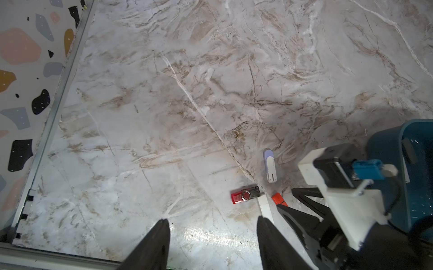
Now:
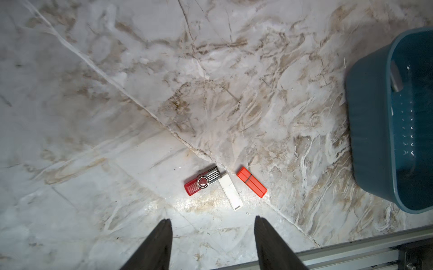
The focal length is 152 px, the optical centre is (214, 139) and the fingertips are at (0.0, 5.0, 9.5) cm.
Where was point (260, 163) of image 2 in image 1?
[291, 194]
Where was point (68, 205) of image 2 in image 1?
[148, 186]
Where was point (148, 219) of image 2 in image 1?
[197, 214]
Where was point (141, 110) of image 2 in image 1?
[213, 132]
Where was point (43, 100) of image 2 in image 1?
[156, 113]
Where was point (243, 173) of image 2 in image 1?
[277, 197]
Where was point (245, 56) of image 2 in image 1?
[289, 112]
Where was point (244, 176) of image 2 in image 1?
[278, 201]
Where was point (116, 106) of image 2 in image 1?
[198, 126]
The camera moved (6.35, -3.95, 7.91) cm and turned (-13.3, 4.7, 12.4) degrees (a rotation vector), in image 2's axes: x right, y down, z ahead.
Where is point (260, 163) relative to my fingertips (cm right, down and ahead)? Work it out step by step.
Match in image 1: (291, 194)
Lens distortion: small, but non-square pixels can throw off triangulation
Depth ~ 24.5 cm
Right of the camera ~ 7.5 cm
Down from the camera ~ 3.6 cm
From the fingertips = (right, down, depth) - fingertips = (7.5, 3.6, 24.5) - (0.0, 5.0, 9.5) = (7.5, -1.4, 15.0) cm
Would closing now pinch that exact spot? no
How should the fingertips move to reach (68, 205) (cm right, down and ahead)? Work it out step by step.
Match in image 1: (148, 186)
Lens distortion: small
Corrected for the turn = (148, 186) rotated by (13.3, -4.7, -12.4) degrees = (145, 165)
Shift in x = 145 - 68 = 77 px
Pixels from centre = 145 - 214 = -69 px
Depth = (focal length * move right - pixels from centre * move ahead) / shift = (152 * 6.35 - (-69) * 7.91) / 77 = (965.2 - (-545.79)) / 77 = 1510.99 / 77 = 19.6 cm
Right of the camera ~ -18.8 cm
Down from the camera ~ 7.9 cm
From the fingertips = (right, down, depth) - fingertips = (-18.8, 7.9, 19.6) - (0.0, 5.0, 9.5) = (-18.8, 2.9, 10.1) cm
Would closing now pinch that exact spot? no
